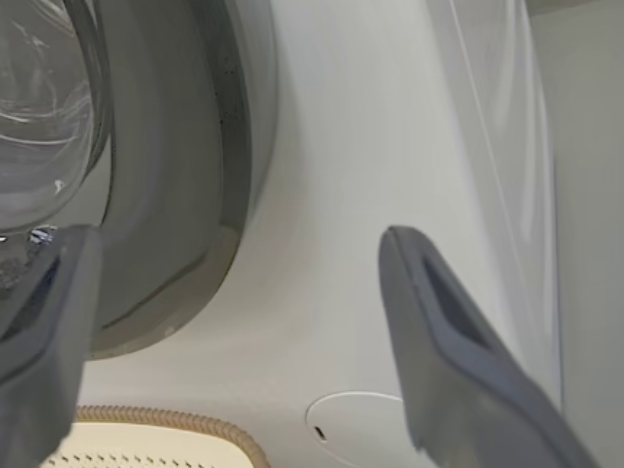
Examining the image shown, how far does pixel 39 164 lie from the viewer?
1.460 feet

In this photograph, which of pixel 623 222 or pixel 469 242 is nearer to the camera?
pixel 469 242

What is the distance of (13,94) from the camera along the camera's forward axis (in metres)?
0.432

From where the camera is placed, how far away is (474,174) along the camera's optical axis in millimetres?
348

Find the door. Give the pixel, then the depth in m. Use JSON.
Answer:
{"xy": [159, 48], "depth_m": 0.285}

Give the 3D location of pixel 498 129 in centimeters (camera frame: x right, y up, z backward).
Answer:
(10.3, 5.9, -40.9)

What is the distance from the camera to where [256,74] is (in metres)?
0.299

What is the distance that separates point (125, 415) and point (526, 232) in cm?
30.9

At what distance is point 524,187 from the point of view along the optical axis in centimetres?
48.0

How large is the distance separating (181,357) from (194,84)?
269mm

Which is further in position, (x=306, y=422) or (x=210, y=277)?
(x=306, y=422)

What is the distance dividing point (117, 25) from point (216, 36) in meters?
0.044

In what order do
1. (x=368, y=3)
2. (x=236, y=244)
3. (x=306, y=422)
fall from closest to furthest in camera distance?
(x=368, y=3), (x=236, y=244), (x=306, y=422)

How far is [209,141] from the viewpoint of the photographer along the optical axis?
1.027 ft

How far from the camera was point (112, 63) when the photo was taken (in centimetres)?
29.8

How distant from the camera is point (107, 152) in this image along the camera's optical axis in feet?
1.126

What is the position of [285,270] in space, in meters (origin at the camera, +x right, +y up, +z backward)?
(-0.016, -0.020, -0.423)

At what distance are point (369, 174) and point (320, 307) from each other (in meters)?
0.112
